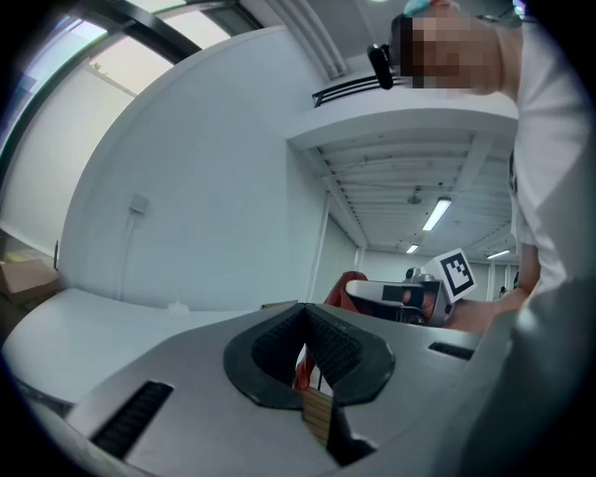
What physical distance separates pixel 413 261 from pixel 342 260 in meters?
3.319

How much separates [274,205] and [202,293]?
36.28 inches

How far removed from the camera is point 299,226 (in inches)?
65.15

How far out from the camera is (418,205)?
6.780 feet

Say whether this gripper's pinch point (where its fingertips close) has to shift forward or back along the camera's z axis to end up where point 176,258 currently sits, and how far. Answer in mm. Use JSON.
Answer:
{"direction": "forward", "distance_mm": 532}

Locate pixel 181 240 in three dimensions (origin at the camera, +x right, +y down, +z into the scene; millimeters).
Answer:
(-674, 22, 664)

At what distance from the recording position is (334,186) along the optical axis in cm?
220.8

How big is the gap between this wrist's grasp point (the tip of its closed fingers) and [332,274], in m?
3.273

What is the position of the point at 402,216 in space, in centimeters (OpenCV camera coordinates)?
(221.8, -43.8, 260.6)

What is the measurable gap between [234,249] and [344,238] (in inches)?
126.20

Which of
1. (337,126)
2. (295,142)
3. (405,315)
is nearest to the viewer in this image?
(405,315)

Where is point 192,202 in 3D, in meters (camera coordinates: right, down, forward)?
(-0.631, -0.203, 0.701)

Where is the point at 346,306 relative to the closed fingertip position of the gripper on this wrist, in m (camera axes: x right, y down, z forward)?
(0.059, 0.044, 0.071)

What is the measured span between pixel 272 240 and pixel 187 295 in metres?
0.806

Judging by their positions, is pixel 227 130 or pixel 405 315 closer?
pixel 405 315

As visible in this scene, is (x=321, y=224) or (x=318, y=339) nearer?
(x=318, y=339)

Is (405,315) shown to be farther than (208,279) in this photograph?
No

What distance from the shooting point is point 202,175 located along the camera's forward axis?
72.8 centimetres

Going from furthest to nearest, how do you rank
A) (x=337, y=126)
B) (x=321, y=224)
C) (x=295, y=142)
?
(x=321, y=224) > (x=295, y=142) > (x=337, y=126)

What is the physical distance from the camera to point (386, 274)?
4868mm

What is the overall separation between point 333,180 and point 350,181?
0.274 meters

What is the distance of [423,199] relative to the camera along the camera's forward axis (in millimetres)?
1891

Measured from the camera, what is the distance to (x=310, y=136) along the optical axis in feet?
4.056

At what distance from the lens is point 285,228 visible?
4.705ft

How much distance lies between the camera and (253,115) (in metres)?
0.944

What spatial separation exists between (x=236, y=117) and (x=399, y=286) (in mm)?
1333

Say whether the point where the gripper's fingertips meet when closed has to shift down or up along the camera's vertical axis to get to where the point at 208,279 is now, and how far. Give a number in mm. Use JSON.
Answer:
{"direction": "down", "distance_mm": 221}
